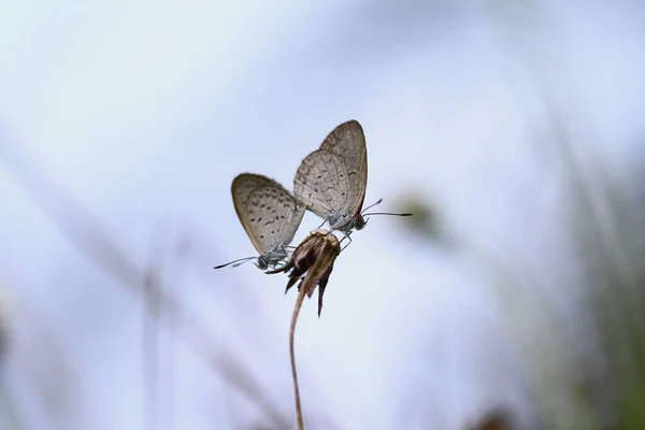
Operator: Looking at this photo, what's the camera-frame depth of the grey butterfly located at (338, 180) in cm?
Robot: 15.6 cm.
